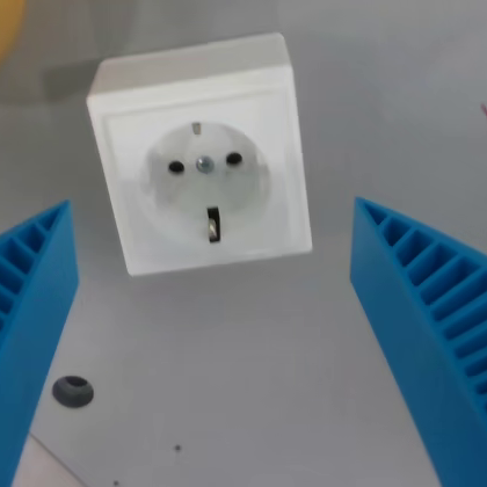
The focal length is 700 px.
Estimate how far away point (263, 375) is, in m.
0.304
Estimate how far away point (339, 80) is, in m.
0.249
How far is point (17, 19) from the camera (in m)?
0.233
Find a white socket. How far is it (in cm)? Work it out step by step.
Pixel: (196, 124)
Opposite edges: (184, 49), (217, 263)
Size in pixels = sqrt((217 - 184)**2 + (263 - 49)**2) = 217 px
Physical size ~ 7.3 cm
Depth = focal length * physical size / size in pixels = 700 * 7.3 / 217 = 23.5 cm
